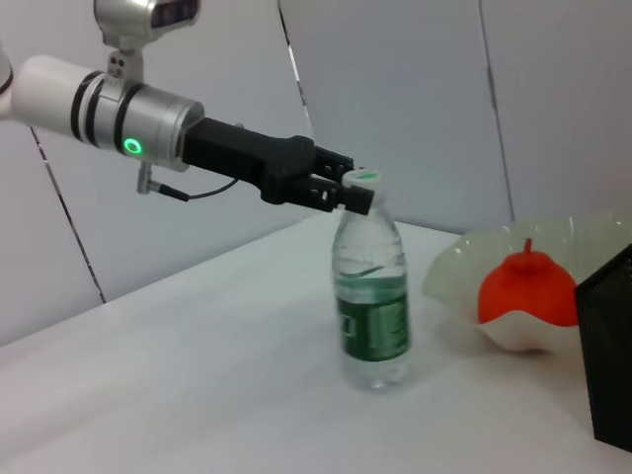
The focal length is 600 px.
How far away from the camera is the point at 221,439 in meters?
0.497

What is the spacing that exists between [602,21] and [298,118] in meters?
0.581

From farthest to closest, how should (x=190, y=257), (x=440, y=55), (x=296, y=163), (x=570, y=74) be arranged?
(x=190, y=257)
(x=440, y=55)
(x=570, y=74)
(x=296, y=163)

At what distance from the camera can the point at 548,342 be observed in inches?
18.28

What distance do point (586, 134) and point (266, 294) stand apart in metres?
0.417

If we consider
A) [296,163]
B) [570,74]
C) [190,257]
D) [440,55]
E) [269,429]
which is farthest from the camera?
[190,257]

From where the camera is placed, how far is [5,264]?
0.838 m

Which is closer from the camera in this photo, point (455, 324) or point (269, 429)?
point (269, 429)

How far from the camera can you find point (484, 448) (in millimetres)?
408

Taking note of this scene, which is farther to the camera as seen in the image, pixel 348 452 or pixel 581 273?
pixel 581 273

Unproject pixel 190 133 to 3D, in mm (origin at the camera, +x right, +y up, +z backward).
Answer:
(-99, 78, -446)

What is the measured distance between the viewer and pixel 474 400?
46.1 cm

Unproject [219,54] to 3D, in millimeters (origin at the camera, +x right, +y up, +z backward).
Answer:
(-162, 288, -943)

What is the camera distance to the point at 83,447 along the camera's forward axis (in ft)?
1.777

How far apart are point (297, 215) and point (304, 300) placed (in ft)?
1.168

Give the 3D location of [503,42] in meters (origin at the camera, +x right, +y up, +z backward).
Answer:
(0.187, 0.203, -0.627)

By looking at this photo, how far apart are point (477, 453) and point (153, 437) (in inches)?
11.11

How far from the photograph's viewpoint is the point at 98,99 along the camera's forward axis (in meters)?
0.443

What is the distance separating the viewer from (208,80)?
0.941 metres

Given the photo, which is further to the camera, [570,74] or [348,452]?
[570,74]

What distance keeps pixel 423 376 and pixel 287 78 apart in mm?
650

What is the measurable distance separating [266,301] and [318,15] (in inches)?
17.38

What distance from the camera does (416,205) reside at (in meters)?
0.865
